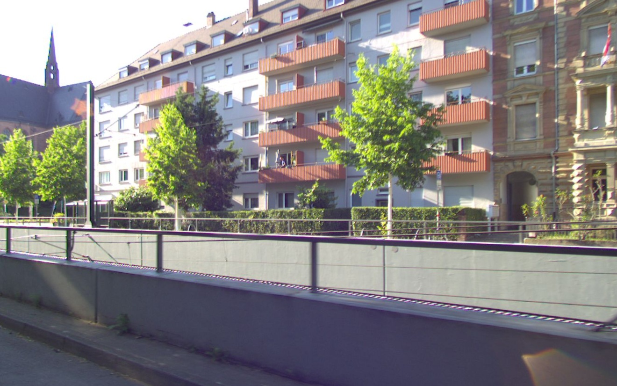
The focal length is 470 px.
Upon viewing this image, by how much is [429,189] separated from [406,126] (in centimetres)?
1116

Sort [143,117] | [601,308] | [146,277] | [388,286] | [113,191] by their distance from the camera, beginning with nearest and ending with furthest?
[601,308] < [388,286] < [146,277] < [143,117] < [113,191]

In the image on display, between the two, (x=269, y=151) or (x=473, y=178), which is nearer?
(x=473, y=178)

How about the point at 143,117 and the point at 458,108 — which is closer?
the point at 458,108

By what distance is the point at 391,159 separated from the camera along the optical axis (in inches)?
853

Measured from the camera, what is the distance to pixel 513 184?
31641mm

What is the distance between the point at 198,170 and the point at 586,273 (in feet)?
93.5

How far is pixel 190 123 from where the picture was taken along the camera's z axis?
35.4m

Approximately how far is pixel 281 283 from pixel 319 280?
130 centimetres

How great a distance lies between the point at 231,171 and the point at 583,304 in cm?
3130

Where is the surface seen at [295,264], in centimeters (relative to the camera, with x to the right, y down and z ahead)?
(-39, 198, 1332)

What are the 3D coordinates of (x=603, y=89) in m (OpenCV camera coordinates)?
(14.72, -5.09, 25.96)

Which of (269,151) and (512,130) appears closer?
(512,130)

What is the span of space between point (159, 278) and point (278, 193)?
21145 mm

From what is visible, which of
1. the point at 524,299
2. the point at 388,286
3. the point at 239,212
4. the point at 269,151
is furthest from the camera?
the point at 269,151

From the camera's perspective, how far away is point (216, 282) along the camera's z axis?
1508cm

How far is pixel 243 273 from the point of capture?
1441 centimetres

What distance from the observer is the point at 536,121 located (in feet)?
91.2

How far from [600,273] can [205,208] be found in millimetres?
31159

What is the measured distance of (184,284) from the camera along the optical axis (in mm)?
15882

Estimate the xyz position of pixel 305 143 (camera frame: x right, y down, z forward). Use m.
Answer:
(-0.31, -3.65, 35.92)

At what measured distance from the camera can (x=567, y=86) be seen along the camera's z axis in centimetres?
2670

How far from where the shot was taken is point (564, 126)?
1053 inches
